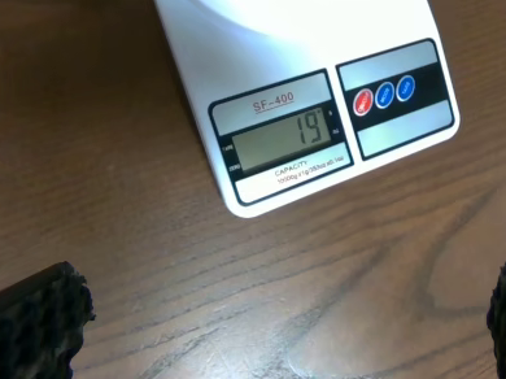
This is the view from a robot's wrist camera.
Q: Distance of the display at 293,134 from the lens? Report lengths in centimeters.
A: That's 22.3 cm.
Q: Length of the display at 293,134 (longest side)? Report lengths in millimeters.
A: Looks like 51 mm.
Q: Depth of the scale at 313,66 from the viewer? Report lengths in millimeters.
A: Somewhere near 226 mm.
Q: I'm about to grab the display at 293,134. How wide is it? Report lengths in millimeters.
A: Best guess: 18 mm.
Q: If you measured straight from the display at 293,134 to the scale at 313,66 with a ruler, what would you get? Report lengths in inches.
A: Around 1.5 in, point to point.
